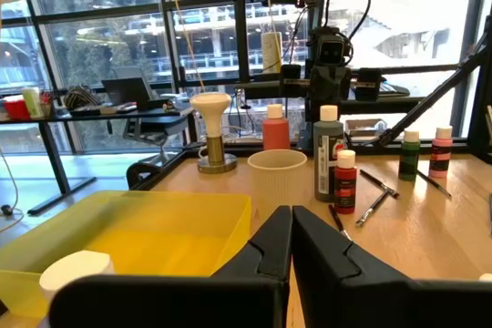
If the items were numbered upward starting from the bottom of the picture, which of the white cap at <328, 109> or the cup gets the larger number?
The white cap
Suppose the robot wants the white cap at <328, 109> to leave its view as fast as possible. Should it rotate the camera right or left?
Left
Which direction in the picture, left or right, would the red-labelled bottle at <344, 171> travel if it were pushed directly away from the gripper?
Right
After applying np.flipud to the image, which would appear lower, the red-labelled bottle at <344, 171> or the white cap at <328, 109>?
The white cap
